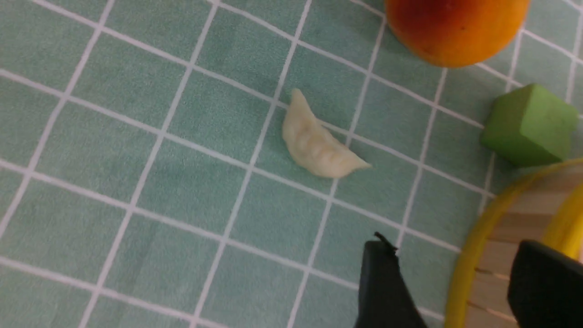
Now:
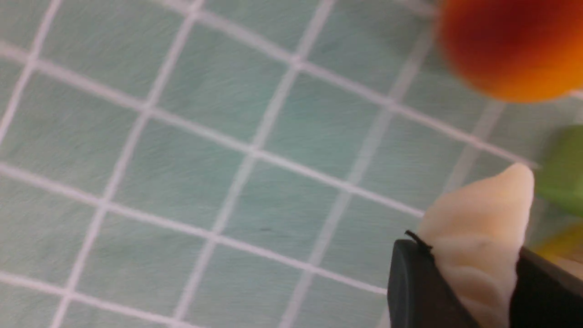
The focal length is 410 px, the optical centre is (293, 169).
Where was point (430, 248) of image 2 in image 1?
on the gripper
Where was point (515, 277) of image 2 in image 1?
on the gripper
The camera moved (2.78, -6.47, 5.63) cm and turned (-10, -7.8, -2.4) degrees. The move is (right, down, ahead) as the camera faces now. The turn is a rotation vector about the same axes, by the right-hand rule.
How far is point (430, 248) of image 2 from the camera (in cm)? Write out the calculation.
Match in image 1: it moves with the camera, so can't triangulate
Depth: about 10.5 cm
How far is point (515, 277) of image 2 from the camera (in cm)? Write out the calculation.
Match in image 1: it moves with the camera, so can't triangulate
Depth: about 9.5 cm
